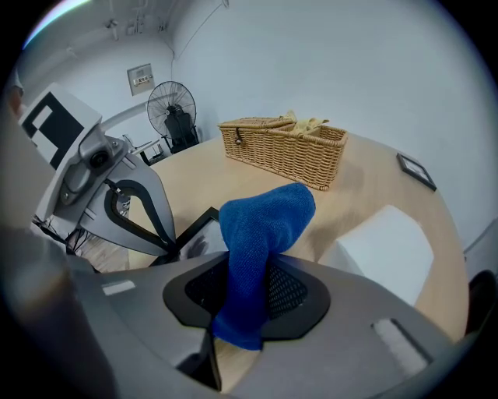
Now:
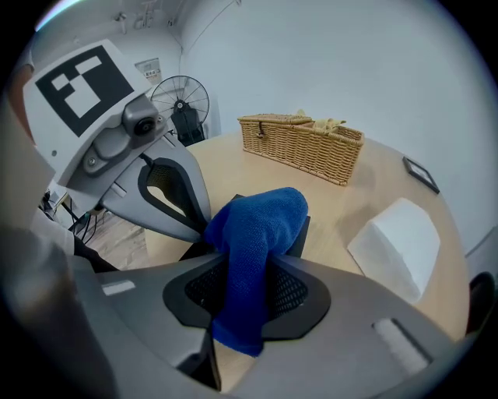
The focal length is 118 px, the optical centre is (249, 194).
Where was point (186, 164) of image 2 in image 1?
[147, 182]
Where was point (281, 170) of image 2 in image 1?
[260, 176]
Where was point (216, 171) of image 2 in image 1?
[196, 180]
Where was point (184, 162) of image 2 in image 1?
[145, 181]
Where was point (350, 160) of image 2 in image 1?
[329, 164]
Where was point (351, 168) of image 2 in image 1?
[331, 172]
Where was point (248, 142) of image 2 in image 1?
[229, 148]
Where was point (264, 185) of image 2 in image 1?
[239, 194]
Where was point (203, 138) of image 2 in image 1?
[197, 142]
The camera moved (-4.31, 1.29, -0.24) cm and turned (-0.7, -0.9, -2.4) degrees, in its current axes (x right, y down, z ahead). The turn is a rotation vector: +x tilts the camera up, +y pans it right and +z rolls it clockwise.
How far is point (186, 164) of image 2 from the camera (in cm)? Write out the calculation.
In image 1: (147, 182)
Lens distortion: too large to triangulate
Depth ≈ 11.4 cm
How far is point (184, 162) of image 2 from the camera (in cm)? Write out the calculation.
In image 1: (145, 181)
Lens distortion: too large to triangulate
Depth ≈ 11.2 cm
